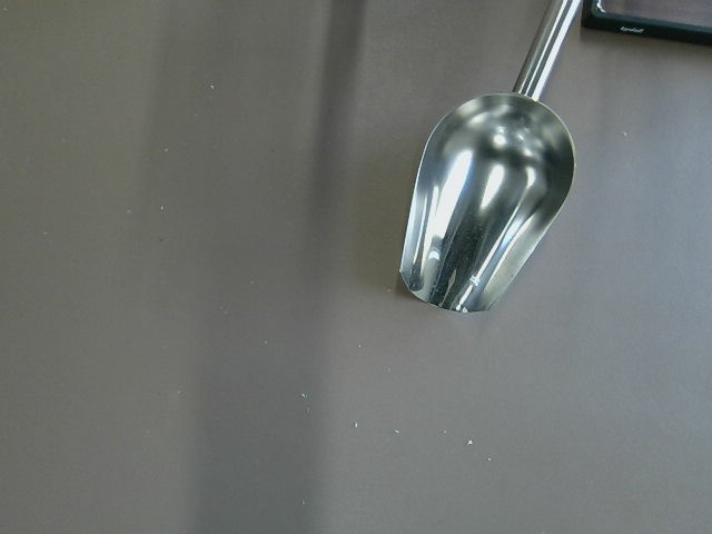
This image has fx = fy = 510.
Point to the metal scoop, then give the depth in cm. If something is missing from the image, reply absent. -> (490,200), 35.2 cm
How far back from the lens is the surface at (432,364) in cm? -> Roughly 36.8 cm.
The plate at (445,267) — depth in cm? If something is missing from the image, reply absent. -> absent
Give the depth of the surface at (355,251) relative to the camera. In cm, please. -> It's about 37.2 cm away.
